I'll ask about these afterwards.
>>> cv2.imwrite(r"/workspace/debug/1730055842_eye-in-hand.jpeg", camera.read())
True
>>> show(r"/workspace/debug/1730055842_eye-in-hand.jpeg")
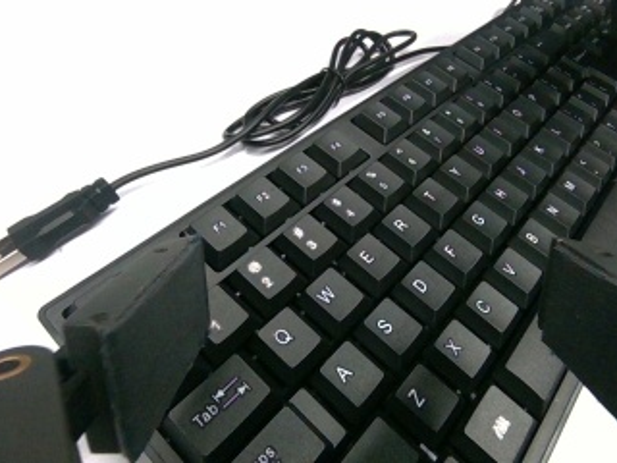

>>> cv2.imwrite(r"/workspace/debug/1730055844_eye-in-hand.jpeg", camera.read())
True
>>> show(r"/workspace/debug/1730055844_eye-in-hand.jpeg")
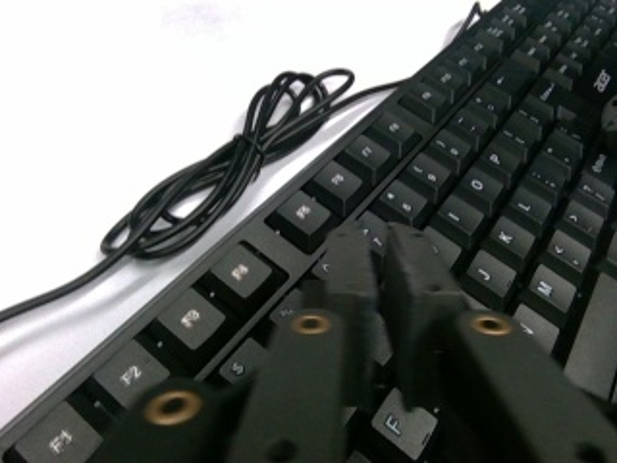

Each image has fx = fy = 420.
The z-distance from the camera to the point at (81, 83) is 0.196 m.
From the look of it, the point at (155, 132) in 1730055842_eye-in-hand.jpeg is 0.189 m from the camera.
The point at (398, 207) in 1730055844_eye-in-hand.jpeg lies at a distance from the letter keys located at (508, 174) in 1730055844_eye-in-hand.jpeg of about 0.052 m.
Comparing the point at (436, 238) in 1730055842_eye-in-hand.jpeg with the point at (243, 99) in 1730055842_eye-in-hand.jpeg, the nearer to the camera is the point at (436, 238) in 1730055842_eye-in-hand.jpeg.
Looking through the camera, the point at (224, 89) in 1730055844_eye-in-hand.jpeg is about 0.203 m away.
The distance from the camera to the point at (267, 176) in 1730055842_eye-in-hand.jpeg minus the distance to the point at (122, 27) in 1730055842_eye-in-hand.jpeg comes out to -0.079 m.
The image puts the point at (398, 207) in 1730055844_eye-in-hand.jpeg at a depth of 0.144 m.
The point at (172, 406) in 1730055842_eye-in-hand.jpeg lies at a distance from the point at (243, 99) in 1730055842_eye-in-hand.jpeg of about 0.148 m.
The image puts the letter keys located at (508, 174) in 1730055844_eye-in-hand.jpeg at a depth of 0.160 m.
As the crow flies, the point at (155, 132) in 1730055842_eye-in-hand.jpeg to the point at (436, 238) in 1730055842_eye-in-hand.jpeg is 0.129 m.
